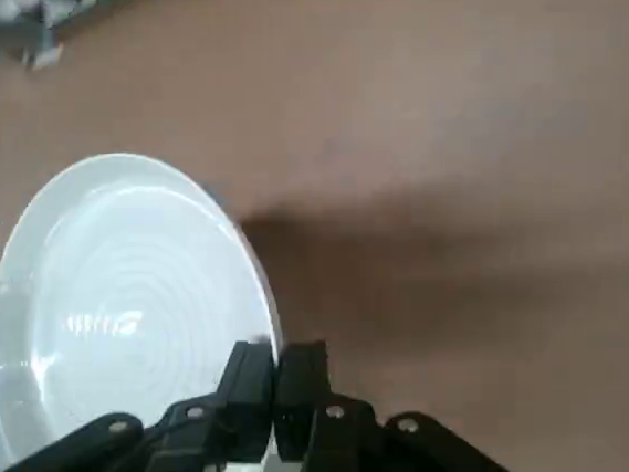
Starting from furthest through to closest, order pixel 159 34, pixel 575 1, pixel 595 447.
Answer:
pixel 159 34, pixel 595 447, pixel 575 1

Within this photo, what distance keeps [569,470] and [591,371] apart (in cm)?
13.6

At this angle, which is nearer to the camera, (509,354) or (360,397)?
(509,354)

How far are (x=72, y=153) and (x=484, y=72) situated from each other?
0.677m

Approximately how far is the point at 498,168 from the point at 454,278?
145mm

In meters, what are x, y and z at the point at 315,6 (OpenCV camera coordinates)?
(0.001, -0.297, 0.544)

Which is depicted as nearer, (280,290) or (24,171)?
(280,290)

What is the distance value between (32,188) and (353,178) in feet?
2.067

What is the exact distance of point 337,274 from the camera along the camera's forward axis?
0.604 meters

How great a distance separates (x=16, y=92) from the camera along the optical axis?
766mm

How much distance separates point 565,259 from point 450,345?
6.92 inches

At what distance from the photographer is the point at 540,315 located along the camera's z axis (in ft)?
1.700

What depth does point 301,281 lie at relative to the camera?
0.627 m

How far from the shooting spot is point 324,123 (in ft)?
1.868

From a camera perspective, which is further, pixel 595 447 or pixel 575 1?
pixel 595 447

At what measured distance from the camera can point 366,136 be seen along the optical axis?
0.553m

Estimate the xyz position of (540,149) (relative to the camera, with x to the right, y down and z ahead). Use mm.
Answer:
(256, -98, 485)

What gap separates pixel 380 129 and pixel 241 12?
25.6 cm

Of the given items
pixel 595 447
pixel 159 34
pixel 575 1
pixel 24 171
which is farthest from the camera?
pixel 24 171

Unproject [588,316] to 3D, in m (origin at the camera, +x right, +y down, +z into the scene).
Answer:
(0.319, 0.094, 0.500)

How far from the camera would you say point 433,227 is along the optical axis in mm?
544

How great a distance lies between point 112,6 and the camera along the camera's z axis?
2.149 ft

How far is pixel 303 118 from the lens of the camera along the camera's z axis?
1.901 feet
